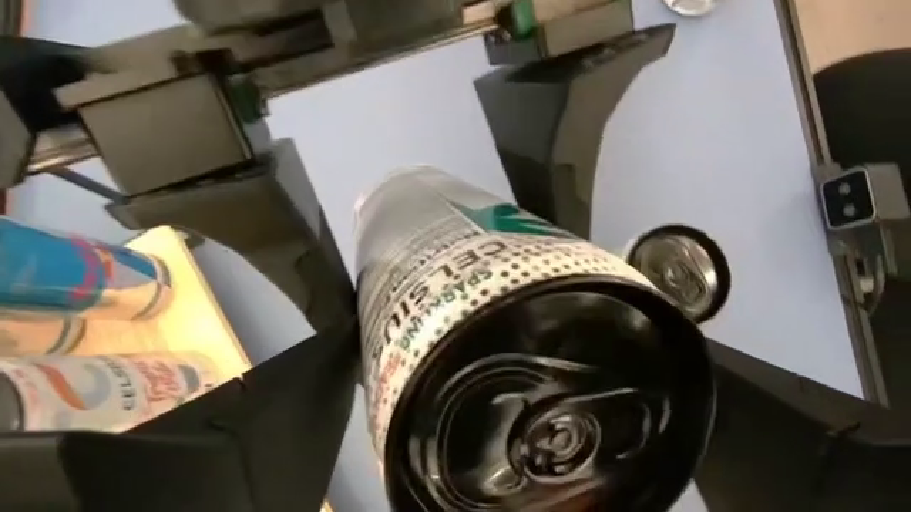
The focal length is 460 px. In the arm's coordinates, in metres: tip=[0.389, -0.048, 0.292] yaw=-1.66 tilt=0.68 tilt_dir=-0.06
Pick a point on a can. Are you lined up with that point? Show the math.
Can: pixel (77, 276)
Spot straight below the gripper: (502, 340)
Offset right in the picture ≈ -0.229 m
Offset up in the picture ≈ 0.058 m
Picture right, in the arm's axes = (cos(yaw), sin(yaw)) = (cos(-1.66), sin(-1.66)) = (-0.089, -0.996)
Picture up, in the arm's axes = (-sin(yaw), cos(yaw)) = (0.996, -0.089)
Move = offset right × picture right + offset up × picture up = -0.229 × (-0.089, -0.996) + 0.058 × (0.996, -0.089) = (0.078, 0.223) m
Goal = tip + move = (0.389, -0.048) + (0.078, 0.223) = (0.467, 0.175) m
Distance to move = √(0.078² + 0.223²) = 0.236 m
Lined up (within 0.02 m)? 0.236 ≥ 0.02, so no
